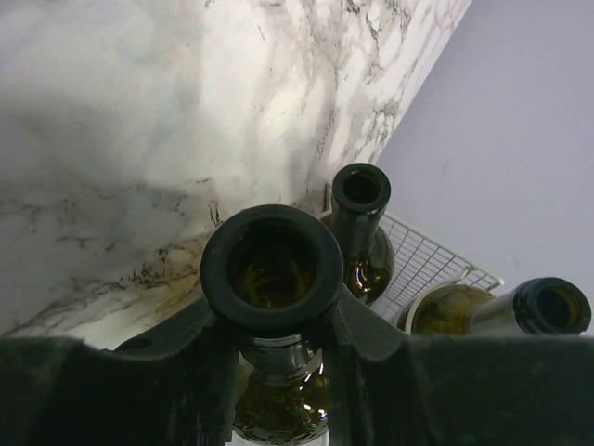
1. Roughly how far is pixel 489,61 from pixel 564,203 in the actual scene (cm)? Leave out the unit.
18.9
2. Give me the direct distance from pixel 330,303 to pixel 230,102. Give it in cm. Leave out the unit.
8.3
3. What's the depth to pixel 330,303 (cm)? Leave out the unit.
8.9
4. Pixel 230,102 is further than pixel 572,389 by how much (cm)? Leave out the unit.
10.1
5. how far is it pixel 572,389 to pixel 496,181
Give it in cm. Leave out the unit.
45.9
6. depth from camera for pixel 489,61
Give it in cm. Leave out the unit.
43.2
